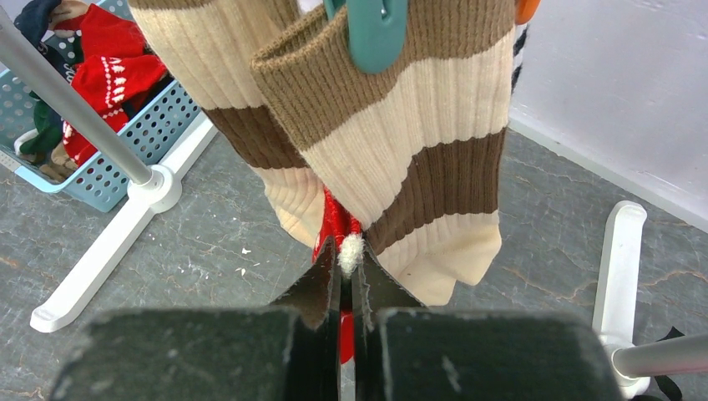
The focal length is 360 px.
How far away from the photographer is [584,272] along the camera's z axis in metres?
0.405

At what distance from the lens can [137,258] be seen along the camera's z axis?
0.430m

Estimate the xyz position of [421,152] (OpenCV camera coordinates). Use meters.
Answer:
(0.024, -0.017, 0.126)

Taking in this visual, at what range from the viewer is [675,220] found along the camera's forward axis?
42.8 cm

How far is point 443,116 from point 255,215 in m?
0.369

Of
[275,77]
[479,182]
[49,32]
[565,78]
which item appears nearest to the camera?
[275,77]

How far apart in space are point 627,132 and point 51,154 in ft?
2.373

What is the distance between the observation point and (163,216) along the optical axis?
0.453m

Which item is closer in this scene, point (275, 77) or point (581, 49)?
point (275, 77)

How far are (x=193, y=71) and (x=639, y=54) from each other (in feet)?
1.447

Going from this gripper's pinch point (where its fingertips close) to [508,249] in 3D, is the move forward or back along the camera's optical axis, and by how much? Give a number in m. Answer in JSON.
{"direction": "forward", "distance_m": 0.270}

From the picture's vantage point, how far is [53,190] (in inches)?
14.93

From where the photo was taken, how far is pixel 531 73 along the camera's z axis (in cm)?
45.1

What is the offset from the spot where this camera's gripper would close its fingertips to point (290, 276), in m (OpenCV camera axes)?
(-0.069, 0.068, 0.265)

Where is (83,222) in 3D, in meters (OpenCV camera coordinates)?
(-0.340, 0.026, 0.453)

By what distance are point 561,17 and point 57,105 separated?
0.498m

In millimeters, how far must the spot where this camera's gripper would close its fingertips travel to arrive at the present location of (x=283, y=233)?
301

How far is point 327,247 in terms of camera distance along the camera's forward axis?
0.125 meters

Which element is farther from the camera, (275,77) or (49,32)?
(49,32)

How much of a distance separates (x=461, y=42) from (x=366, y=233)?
68 millimetres

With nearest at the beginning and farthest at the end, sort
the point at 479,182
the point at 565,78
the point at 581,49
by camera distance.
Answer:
the point at 479,182, the point at 581,49, the point at 565,78

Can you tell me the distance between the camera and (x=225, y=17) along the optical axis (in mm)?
91

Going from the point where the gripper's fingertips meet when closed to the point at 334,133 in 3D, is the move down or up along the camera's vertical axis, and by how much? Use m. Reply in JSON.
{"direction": "up", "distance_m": 0.035}

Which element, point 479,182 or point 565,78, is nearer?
point 479,182

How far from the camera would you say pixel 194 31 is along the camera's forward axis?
9.2 centimetres

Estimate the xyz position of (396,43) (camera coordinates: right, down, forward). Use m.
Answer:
(0.011, -0.039, 0.087)

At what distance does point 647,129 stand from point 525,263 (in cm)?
20.8
